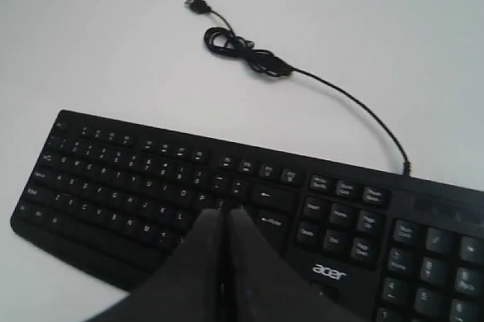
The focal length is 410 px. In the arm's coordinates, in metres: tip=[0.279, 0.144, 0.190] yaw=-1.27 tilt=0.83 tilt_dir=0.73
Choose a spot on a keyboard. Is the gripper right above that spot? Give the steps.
Keyboard: at (389, 245)
Going straight down, the gripper lands at: (333, 292)
Offset right in the image: about 0.043 m
Offset up in the image: about 0.030 m
Image right, in the arm's axes = (cos(yaw), sin(yaw)) = (cos(-1.27), sin(-1.27)) = (0.296, -0.955)
Image up, in the arm's axes = (-sin(yaw), cos(yaw)) = (0.955, 0.296)
Move = offset right * image right + offset up * image up = 0.043 * (0.296, -0.955) + 0.030 * (0.955, 0.296) = (0.041, -0.032) m
New position = tip + move = (0.279, 0.144) + (0.041, -0.032) = (0.320, 0.112) m
Length of the move = sqrt(0.041^2 + (-0.032)^2) = 0.052 m
Lined up (within 0.02 m)? 0.052 >= 0.02, so no
